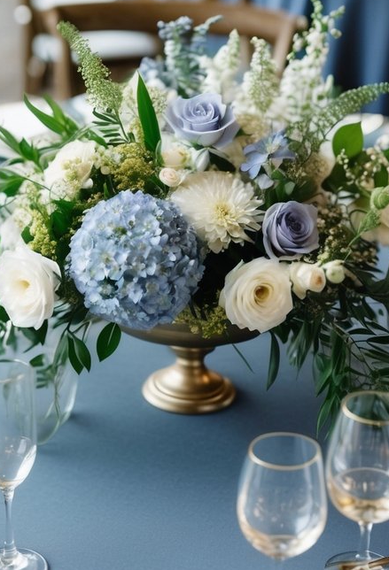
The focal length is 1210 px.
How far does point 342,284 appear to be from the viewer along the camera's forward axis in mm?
1349

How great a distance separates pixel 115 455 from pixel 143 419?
3.3 inches

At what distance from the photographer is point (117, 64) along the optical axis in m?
4.47

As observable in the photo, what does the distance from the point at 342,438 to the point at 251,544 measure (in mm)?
216

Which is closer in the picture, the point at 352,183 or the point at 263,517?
the point at 263,517

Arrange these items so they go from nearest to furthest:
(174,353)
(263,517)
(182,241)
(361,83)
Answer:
(263,517), (182,241), (174,353), (361,83)

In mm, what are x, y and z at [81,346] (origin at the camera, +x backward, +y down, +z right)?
(-1328, 67, -124)

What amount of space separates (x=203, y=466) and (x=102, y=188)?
0.34 meters

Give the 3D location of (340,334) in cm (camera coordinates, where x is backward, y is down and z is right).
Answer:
(-132, 5, 16)

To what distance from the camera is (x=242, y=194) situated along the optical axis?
4.25 ft

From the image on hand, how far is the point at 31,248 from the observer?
132 centimetres

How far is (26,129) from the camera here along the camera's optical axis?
2.16m

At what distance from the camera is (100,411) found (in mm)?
1489

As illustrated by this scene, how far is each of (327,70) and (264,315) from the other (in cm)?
259

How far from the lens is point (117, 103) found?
1376mm

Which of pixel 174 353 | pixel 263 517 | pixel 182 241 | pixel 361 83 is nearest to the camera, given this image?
pixel 263 517

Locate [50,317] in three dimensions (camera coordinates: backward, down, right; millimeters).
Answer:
(-1321, 35, -158)

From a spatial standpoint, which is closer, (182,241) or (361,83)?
(182,241)

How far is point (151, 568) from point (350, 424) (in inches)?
10.7

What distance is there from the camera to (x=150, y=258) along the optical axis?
1231 millimetres

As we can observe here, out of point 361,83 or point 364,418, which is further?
point 361,83

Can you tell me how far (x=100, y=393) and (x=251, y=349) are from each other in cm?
23

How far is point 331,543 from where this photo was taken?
127 centimetres
